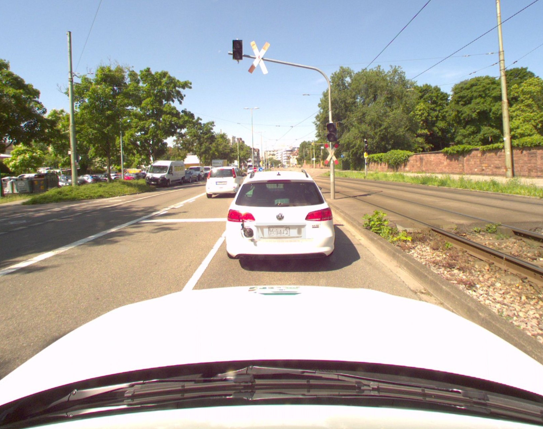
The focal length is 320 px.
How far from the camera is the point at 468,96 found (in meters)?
72.3

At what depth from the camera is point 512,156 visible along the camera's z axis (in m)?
19.1

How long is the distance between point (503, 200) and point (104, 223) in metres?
12.4

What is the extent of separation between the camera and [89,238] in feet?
23.5

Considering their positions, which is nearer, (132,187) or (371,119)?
(132,187)

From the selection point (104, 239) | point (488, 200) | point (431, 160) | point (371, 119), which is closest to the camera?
point (104, 239)

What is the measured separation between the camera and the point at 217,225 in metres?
8.40

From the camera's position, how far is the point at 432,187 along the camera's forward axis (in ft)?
53.2

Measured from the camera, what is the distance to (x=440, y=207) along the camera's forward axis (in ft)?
31.3

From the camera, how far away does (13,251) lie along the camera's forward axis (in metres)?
6.36

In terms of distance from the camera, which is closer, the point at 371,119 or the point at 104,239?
the point at 104,239

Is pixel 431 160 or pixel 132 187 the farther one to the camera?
pixel 431 160

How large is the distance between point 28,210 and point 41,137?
15.1 metres

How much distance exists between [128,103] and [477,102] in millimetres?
77095

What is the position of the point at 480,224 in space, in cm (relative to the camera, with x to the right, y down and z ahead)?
(459, 17, 723)

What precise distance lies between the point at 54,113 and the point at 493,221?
66.4m

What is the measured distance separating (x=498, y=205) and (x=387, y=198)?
11.5 ft

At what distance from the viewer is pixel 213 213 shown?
34.9 ft

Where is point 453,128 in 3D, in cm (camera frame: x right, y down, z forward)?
(4400, -2073, 7596)

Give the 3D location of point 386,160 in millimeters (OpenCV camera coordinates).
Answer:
(14493, -6740, 40039)

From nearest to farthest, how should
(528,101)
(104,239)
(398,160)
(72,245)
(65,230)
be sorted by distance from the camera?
(72,245) → (104,239) → (65,230) → (398,160) → (528,101)

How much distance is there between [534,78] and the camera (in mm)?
64491

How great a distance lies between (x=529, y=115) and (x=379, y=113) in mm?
40040
